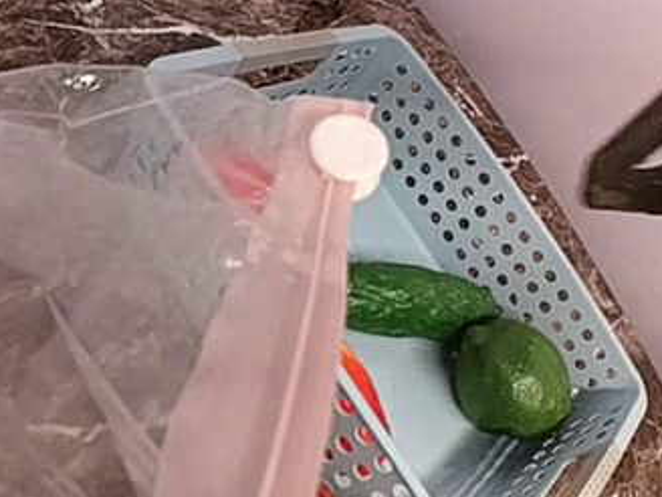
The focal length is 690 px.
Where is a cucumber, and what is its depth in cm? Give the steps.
Position in the image: (396, 300)
Edge pixels: (419, 335), (427, 269)
Apparent size = √((427 − 419)² + (335 − 269)²) = 66 px
Physical size ≈ 3.9 cm
Distance from the camera = focal length × physical size / apparent size = 690 × 3.9 / 66 = 40.8 cm
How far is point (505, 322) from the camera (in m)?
0.39
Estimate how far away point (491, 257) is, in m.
0.43
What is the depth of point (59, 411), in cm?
30.1
